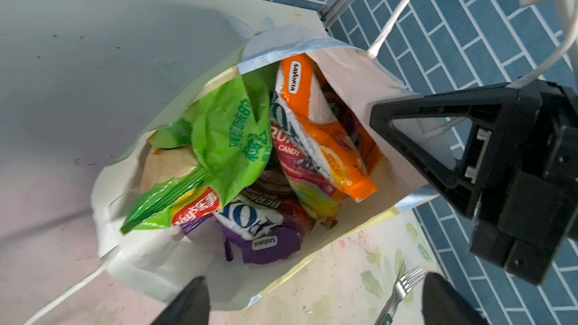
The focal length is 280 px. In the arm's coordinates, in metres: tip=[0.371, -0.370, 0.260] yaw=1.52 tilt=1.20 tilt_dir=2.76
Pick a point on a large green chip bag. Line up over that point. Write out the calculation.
Large green chip bag: pixel (227, 145)
Spot straight below the gripper: (130, 322)
Error right in the picture ≈ -0.009 m, after correcting for the viewing angle (in raw pixels, the point is right of the landing spot)
Error up in the picture ≈ 0.083 m
Picture right, in the arm's axes = (cos(yaw), sin(yaw)) = (cos(1.52), sin(1.52)) = (0.051, 0.999)
Picture up, in the arm's axes = (-sin(yaw), cos(yaw)) = (-0.999, 0.051)
Move = error right × picture right + error up × picture up = -0.009 × (0.051, 0.999) + 0.083 × (-0.999, 0.051) = (-0.083, -0.005) m
Target = tip + move = (0.371, -0.370) + (-0.083, -0.005) = (0.288, -0.375) m
Distance to move = √((-0.083)² + (-0.005)²) = 0.083 m
Lined up to begin with (within 0.02 m)? 0.083 ≥ 0.02, so no
